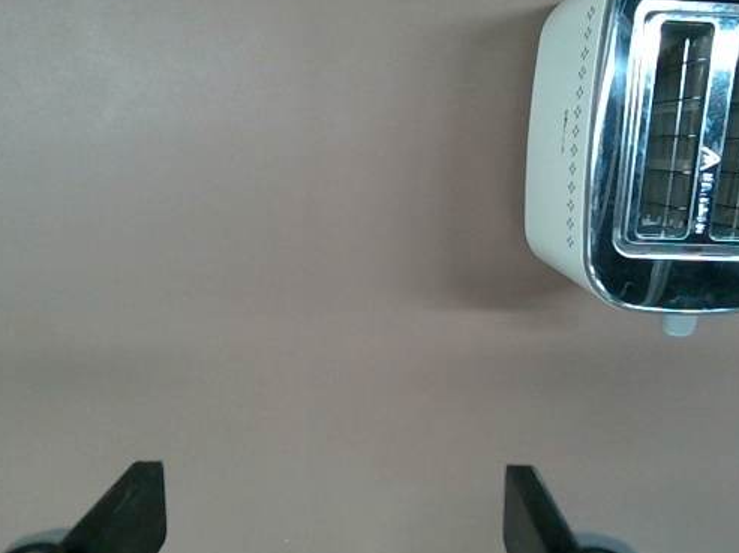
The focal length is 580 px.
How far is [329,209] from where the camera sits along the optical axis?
56.0 cm

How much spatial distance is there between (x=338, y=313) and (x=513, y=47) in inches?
11.94

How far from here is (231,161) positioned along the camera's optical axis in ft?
1.800

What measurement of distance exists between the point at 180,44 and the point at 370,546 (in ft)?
1.796

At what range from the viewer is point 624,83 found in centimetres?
36.5

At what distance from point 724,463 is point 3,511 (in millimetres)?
776

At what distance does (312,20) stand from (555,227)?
286 millimetres

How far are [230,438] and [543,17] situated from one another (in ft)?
1.691

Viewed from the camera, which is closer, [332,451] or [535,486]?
[535,486]

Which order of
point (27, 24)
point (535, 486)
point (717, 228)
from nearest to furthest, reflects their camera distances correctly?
1. point (535, 486)
2. point (717, 228)
3. point (27, 24)

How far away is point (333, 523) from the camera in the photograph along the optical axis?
0.630 metres

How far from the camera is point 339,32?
0.525 meters

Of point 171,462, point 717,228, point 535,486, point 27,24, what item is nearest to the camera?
point 535,486

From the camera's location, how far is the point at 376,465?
0.616m

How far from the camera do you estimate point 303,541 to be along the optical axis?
635 mm

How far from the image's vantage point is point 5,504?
62.0 centimetres

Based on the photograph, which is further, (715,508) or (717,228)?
(715,508)

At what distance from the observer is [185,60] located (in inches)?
20.83

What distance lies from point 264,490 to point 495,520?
0.252m

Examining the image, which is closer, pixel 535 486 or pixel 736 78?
pixel 535 486

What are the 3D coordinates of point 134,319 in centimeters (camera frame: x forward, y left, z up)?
(58.1, 23.4, -4.3)

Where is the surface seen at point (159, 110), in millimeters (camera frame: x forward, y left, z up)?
(538, 195, 155)

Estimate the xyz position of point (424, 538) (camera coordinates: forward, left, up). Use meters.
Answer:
(0.636, -0.061, -0.287)
